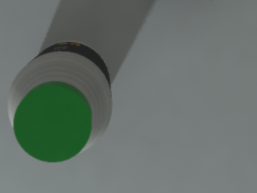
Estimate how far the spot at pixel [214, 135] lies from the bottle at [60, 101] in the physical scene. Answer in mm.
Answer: 157 mm
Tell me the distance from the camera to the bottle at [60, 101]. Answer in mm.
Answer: 205 mm
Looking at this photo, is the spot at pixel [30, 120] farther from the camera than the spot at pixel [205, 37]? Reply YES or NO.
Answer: NO
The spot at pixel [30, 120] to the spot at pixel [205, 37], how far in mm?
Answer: 155 mm
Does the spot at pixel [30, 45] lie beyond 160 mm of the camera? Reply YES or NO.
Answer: YES
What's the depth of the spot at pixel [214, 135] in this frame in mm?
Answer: 339 mm
